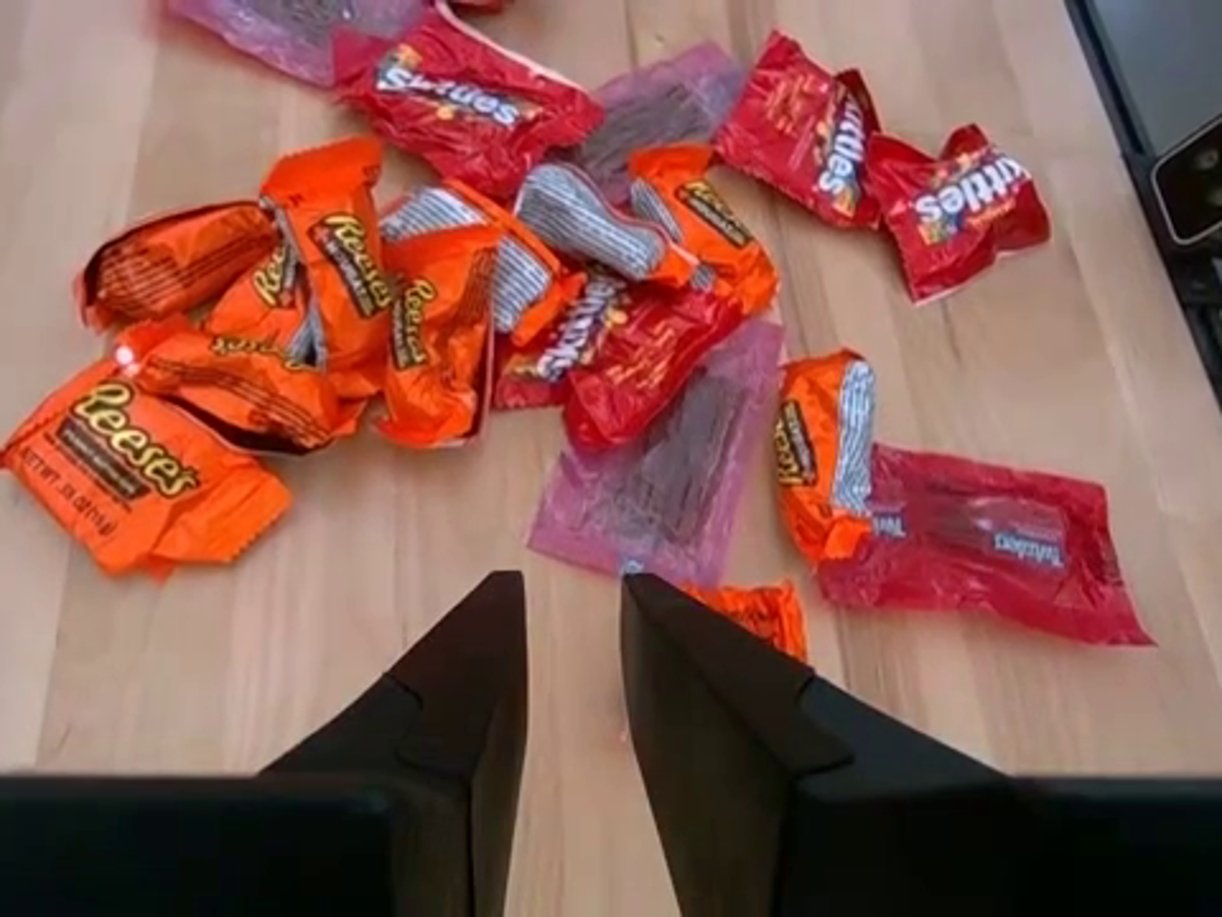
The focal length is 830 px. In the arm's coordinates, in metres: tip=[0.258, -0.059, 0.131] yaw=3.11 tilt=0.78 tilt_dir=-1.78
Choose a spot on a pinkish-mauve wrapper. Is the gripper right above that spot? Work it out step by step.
Pinkish-mauve wrapper: pixel (596, 531)
Spot straight below the gripper: (465, 729)
Offset right in the picture ~ 0.040 m
Offset up in the picture ~ 0.060 m
Picture right, in the arm's axes = (cos(yaw), sin(yaw)) = (cos(3.11), sin(3.11)) = (-1.000, 0.032)
Picture up, in the arm's axes = (-sin(yaw), cos(yaw)) = (-0.032, -1.000)
Move = offset right * picture right + offset up * picture up = 0.040 * (-1.000, 0.032) + 0.060 * (-0.032, -1.000) = (-0.042, -0.059) m
New position = tip + move = (0.258, -0.059) + (-0.042, -0.059) = (0.216, -0.118) m
Length of the move = sqrt((-0.042)**2 + (-0.059)**2) = 0.072 m
Lined up (within 0.02 m)? 0.072 >= 0.02, so no
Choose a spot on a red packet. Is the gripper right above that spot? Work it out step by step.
Red packet: pixel (966, 215)
Spot straight below the gripper: (465, 729)
Offset right in the picture ~ 0.189 m
Offset up in the picture ~ 0.191 m
Picture right, in the arm's axes = (cos(yaw), sin(yaw)) = (cos(3.11), sin(3.11)) = (-1.000, 0.032)
Picture up, in the arm's axes = (-sin(yaw), cos(yaw)) = (-0.032, -1.000)
Move = offset right * picture right + offset up * picture up = 0.189 * (-1.000, 0.032) + 0.191 * (-0.032, -1.000) = (-0.195, -0.185) m
New position = tip + move = (0.258, -0.059) + (-0.195, -0.185) = (0.063, -0.244) m
Length of the move = sqrt((-0.195)**2 + (-0.185)**2) = 0.269 m
Lined up (within 0.02 m)? 0.269 >= 0.02, so no
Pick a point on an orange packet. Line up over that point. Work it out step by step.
Orange packet: pixel (161, 268)
Spot straight below the gripper: (465, 729)
Offset right in the picture ~ -0.100 m
Offset up in the picture ~ 0.132 m
Picture right, in the arm's axes = (cos(yaw), sin(yaw)) = (cos(3.11), sin(3.11)) = (-1.000, 0.032)
Picture up, in the arm's axes = (-sin(yaw), cos(yaw)) = (-0.032, -1.000)
Move = offset right * picture right + offset up * picture up = -0.100 * (-1.000, 0.032) + 0.132 * (-0.032, -1.000) = (0.096, -0.135) m
New position = tip + move = (0.258, -0.059) + (0.096, -0.135) = (0.354, -0.194) m
Length of the move = sqrt(0.096**2 + (-0.135)**2) = 0.166 m
Lined up before the move (within 0.02 m)? 0.166 >= 0.02, so no
